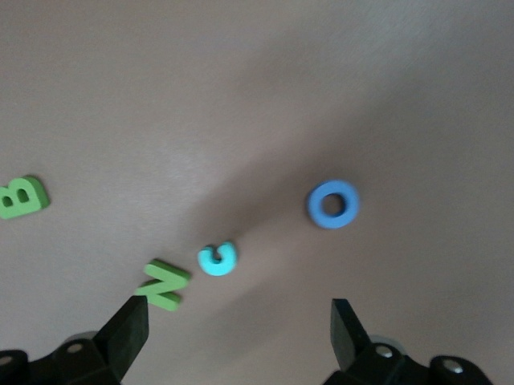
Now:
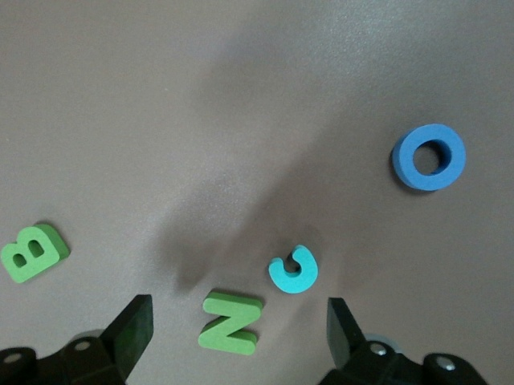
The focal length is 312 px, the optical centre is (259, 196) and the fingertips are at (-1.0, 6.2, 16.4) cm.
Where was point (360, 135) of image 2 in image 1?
[290, 174]
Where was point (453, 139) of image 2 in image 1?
[353, 195]
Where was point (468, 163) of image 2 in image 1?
[358, 214]
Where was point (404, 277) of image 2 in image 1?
[296, 283]
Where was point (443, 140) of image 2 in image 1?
[346, 194]
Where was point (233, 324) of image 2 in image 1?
[164, 287]
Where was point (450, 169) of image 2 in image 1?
[345, 216]
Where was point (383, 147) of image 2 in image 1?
[304, 188]
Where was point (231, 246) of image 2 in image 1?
[176, 230]
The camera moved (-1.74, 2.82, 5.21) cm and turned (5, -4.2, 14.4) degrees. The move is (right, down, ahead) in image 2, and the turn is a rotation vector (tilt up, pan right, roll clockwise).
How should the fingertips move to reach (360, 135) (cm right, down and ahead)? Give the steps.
Match in image 1: (290, 174)
Lens distortion: small
Corrected for the turn = (290, 174) rotated by (-5, 4.2, -14.4) degrees = (310, 191)
Disparity in y = 191 - 135 = 56 px
Pixels from centre = 191 - 196 = -5 px
Depth = (focal length * move down - pixels from centre * move ahead) / disparity = (312 * 2.82 - (-5) * 5.21) / 56 = (879.84 - (-26.05)) / 56 = 905.89 / 56 = 16.2 cm
Right of the camera = (x - centre x) * depth / focal length = (360 - 259) * 16.2 / 312 = 5.2 cm
Down from the camera = (y - centre y) * depth / focal length = (135 - 196) * 16.2 / 312 = -3.2 cm
Offset = (right, down, depth) - fingertips = (5.2, -3.2, 16.2) - (-1.0, 6.2, 16.4) = (6.2, -9.4, -0.2) cm
Between the fingers? no
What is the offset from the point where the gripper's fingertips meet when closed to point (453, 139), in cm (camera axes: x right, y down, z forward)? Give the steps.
Match in image 1: (353, 195)
Lens distortion: small
Corrected for the turn = (353, 195) rotated by (-5, 4.2, -14.4) degrees = (378, 195)
Disparity in x = 378 - 453 = -75 px
Pixels from centre = 378 - 259 = 119 px
Depth = (focal length * move right - pixels from centre * move ahead) / disparity = (312 * (-1.74) - 119 * 5.21) / (-75) = (-542.88 - 619.99) / (-75) = -1162.87 / (-75) = 15.5 cm
Right of the camera = (x - centre x) * depth / focal length = (453 - 259) * 15.5 / 312 = 9.6 cm
Down from the camera = (y - centre y) * depth / focal length = (139 - 196) * 15.5 / 312 = -2.8 cm
Offset = (right, down, depth) - fingertips = (9.6, -2.8, 15.5) - (-1.0, 6.2, 16.4) = (10.6, -9.0, -0.9) cm
Between the fingers? no
